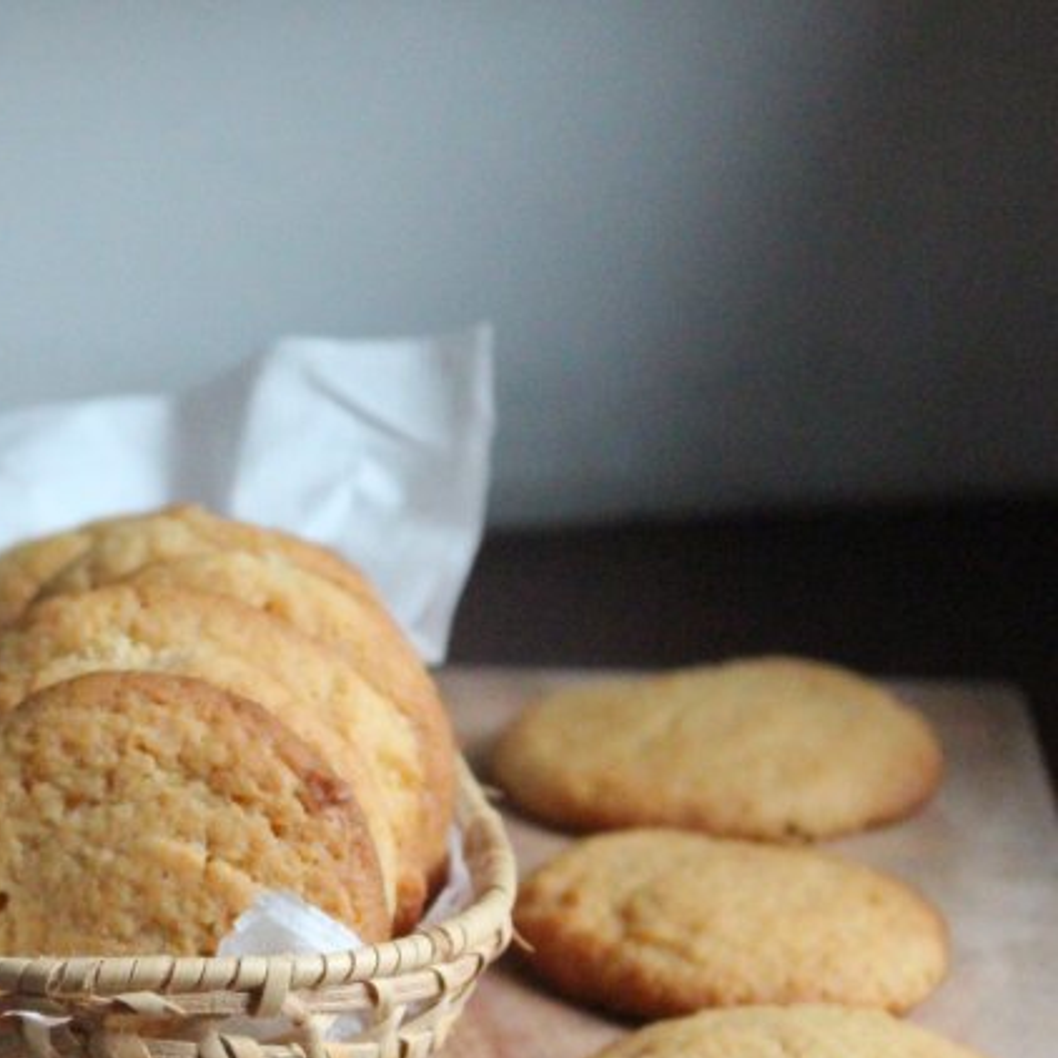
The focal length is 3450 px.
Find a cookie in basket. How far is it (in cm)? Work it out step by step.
Pixel: (236, 670)
Edges: (21, 620), (422, 775)
Size in the image = √((422 - 21)² + (775 - 620)²) = 430 px
Actual size ≈ 7.1 cm
Distance = focal length × actual size / size in the image = 3450 × 7.1 / 430 = 57.0 cm
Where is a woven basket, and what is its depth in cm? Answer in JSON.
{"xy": [136, 1046], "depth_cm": 50.0}
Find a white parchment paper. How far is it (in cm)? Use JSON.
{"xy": [146, 452], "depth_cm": 68.4}
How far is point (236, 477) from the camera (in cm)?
67.4
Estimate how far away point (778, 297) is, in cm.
83.1
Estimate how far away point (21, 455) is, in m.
0.670
